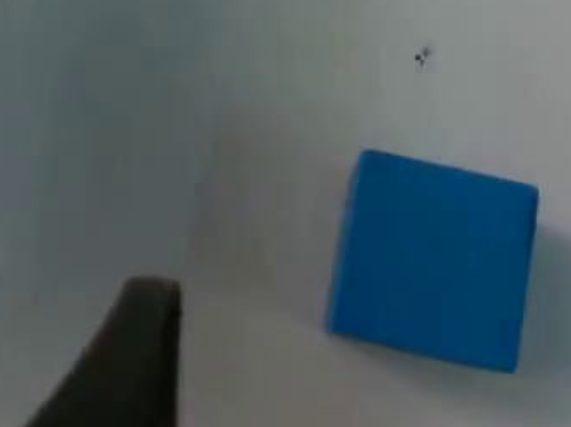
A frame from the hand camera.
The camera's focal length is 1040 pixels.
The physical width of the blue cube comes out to 50 mm.
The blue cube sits 279 mm from the camera.
